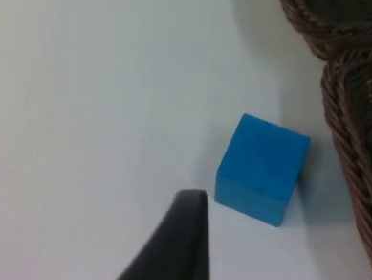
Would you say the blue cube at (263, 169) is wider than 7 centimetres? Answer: Nope.
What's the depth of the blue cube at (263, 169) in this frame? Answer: 379 millimetres.
